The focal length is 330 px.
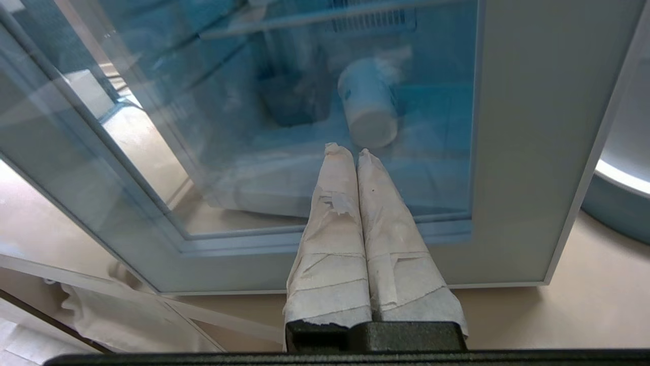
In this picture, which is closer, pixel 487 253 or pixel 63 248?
pixel 487 253

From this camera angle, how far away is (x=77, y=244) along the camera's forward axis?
475 millimetres

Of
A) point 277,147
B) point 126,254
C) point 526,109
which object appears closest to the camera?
point 526,109

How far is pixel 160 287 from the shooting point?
1.160 ft

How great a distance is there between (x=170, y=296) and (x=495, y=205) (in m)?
0.336

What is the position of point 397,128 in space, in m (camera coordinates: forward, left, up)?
(0.382, -0.081, 0.065)

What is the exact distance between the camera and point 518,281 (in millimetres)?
253

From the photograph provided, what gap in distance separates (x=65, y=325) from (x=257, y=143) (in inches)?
40.28

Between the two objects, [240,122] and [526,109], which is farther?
[240,122]

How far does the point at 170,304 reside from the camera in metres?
0.369

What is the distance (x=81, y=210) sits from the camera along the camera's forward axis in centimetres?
27.6

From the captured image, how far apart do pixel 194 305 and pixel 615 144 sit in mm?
479

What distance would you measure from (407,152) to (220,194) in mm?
231

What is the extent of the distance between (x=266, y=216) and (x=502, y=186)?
0.284 metres

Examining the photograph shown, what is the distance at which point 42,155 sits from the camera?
0.244 meters

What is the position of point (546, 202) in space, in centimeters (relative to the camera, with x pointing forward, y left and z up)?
(19.8, -13.3, -1.1)

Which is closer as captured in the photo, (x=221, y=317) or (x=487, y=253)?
(x=487, y=253)

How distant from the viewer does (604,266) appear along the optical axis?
0.898 feet

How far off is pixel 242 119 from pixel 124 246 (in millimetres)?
219

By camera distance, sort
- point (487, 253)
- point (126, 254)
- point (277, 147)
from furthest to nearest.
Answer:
point (277, 147) → point (126, 254) → point (487, 253)

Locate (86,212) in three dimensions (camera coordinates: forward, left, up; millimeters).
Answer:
(278, 205, -24)

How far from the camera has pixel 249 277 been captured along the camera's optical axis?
1.005 feet

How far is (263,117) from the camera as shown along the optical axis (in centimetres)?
46.8
